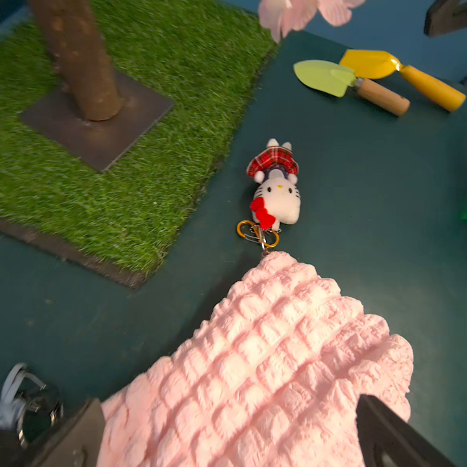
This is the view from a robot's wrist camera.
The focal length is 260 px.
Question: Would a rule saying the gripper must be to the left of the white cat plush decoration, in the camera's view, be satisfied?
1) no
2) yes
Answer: 2) yes

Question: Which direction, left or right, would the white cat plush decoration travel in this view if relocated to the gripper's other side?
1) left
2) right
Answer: 1) left

